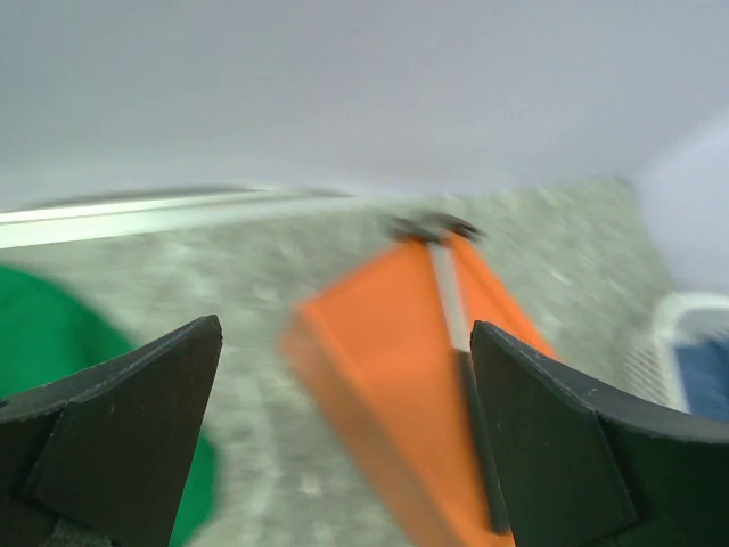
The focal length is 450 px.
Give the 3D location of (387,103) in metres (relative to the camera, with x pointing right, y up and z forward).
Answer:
(0.023, 0.161, 0.413)

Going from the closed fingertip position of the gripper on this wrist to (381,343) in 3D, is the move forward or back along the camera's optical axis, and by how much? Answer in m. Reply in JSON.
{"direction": "forward", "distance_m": 0.187}

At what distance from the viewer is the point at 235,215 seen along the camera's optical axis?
500 millimetres

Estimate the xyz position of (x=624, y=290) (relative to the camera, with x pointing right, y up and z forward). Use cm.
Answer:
(37.8, -2.0, 63.9)

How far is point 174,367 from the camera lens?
0.372ft

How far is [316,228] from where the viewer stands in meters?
0.522

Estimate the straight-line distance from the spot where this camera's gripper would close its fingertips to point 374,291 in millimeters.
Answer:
202

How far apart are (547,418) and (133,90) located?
0.355m

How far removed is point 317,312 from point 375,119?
21.2 centimetres

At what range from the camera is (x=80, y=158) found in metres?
0.385

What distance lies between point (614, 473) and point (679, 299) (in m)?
0.589

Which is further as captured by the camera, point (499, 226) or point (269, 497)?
point (499, 226)

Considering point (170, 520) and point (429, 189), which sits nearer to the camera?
point (170, 520)

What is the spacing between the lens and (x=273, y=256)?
0.493m

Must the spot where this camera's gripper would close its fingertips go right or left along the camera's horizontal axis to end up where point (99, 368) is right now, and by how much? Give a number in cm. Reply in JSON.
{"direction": "left", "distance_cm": 5.2}

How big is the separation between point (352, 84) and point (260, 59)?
0.276 ft

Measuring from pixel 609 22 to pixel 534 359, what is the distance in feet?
1.316

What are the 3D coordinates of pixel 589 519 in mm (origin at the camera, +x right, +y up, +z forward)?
(37, -40, 73)

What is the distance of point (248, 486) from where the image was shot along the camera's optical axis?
40.5 cm

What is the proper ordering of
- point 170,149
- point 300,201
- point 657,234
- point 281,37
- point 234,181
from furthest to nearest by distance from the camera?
point 657,234 > point 300,201 > point 234,181 > point 170,149 > point 281,37

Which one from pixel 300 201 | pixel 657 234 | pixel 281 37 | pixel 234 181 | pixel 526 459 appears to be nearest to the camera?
pixel 526 459

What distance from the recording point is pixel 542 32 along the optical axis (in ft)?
1.218

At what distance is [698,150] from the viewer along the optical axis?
0.644 metres

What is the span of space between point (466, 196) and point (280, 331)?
1.040 feet

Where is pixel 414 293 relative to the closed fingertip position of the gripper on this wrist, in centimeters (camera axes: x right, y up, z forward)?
(4.7, 0.4, 21.2)

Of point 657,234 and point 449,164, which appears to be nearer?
point 449,164

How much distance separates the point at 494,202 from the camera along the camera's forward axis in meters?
0.623
